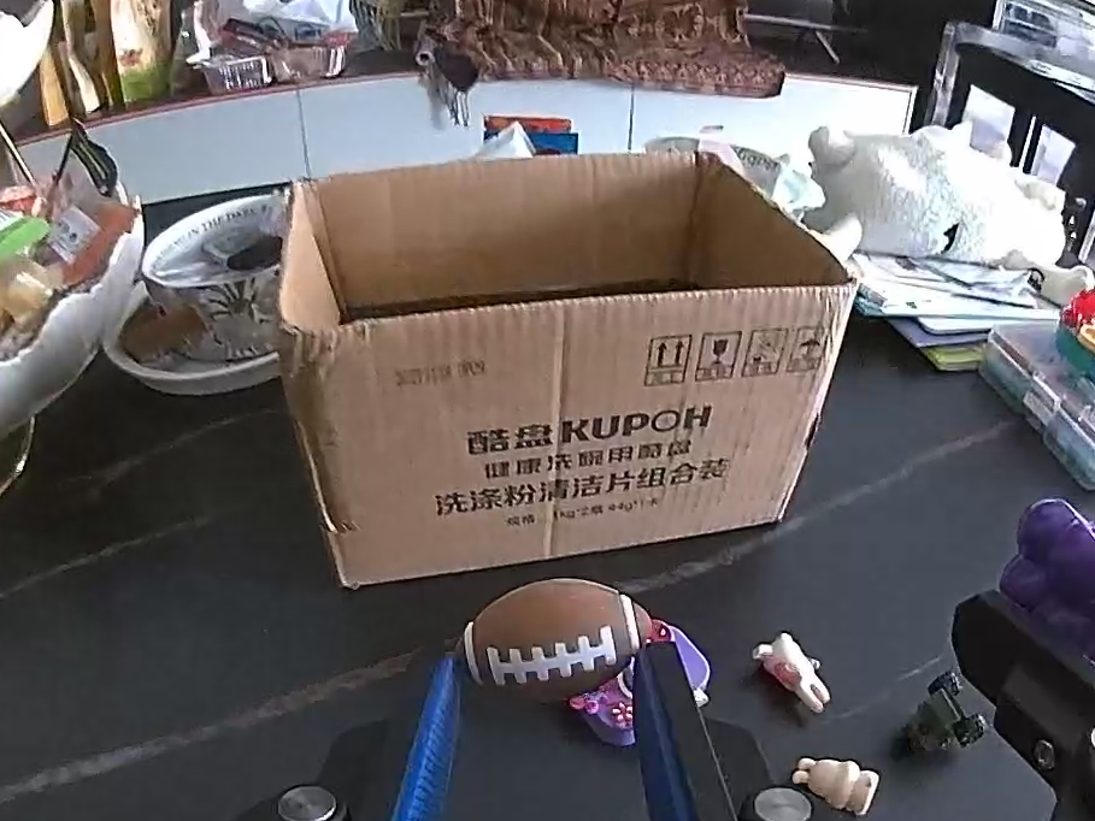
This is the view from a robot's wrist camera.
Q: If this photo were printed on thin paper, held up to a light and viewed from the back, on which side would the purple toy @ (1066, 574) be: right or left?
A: left
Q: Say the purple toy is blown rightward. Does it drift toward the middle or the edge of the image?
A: the edge
